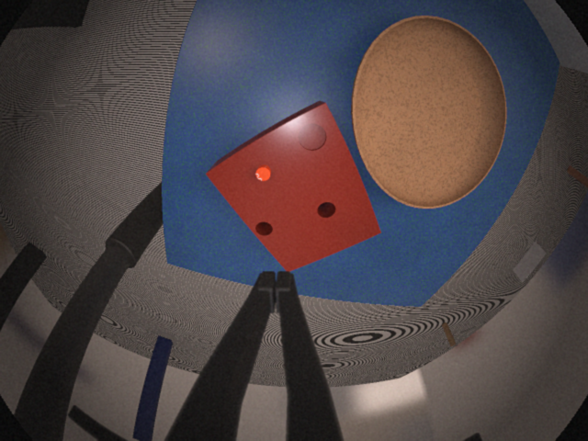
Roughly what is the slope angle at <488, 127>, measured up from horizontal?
~32°

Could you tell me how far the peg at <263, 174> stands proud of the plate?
~0.9cm

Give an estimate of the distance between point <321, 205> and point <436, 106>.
~23.0cm

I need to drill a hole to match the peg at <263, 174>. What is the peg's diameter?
~1.6cm

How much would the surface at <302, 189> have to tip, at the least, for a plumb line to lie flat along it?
~90°

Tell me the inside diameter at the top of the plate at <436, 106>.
~27.3cm

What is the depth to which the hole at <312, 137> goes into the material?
~0.4cm

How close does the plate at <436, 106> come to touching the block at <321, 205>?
~1.2cm

